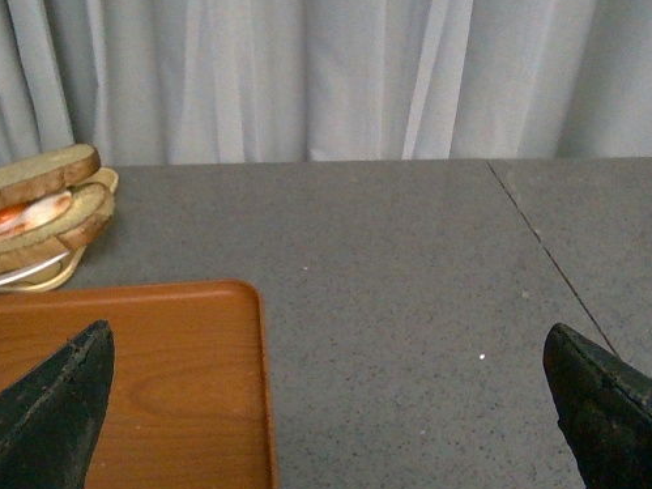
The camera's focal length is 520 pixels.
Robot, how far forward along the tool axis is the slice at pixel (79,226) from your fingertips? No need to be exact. about 13 inches
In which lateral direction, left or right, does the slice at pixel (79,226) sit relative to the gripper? left
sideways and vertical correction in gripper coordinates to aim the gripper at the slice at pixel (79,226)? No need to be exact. left by 8 inches and down by 7 inches
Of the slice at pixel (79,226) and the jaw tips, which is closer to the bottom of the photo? the jaw tips
